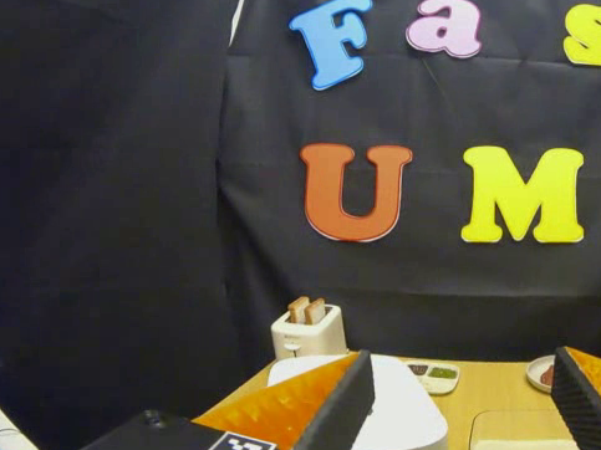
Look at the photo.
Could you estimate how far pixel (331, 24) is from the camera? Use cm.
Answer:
106.4 centimeters
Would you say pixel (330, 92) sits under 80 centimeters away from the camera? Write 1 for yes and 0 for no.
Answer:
0
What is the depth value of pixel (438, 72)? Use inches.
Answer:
38.0 inches
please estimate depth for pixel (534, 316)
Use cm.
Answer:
88.6 centimeters
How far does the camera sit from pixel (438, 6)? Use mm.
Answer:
950 millimeters
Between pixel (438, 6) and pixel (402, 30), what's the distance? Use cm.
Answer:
13.9 centimeters
